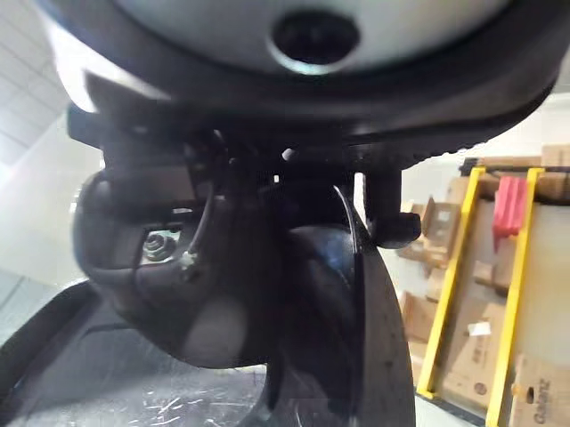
Point (72, 120) appears at a camera distance of 6.5 centimeters.
Between point (244, 186) and point (167, 381), the one that comes first in depth is point (244, 186).
Point (220, 157) has a depth from the camera of 6.7 centimeters.
Of the two, point (148, 352) and point (95, 251), the one nearest the camera is point (95, 251).
The distance of point (72, 120) from point (148, 352) is about 10.2 centimeters.
The distance from point (220, 157) to point (95, 251) is 3.6 centimeters.
